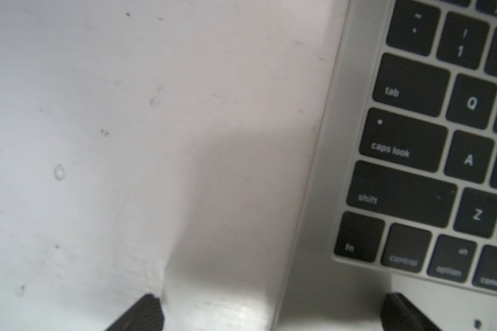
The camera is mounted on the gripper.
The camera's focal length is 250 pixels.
Q: Based on the hand-eye camera, up or down to aim at the laptop located at (465, 208)?
A: Up.
Q: Along the approach vector, what's the offset from the TCP to the laptop located at (465, 208)?
A: 0.9 cm.
Q: How far do I need to slide sideways to line up with the laptop located at (465, 208)?
A: 6.8 cm to the right.
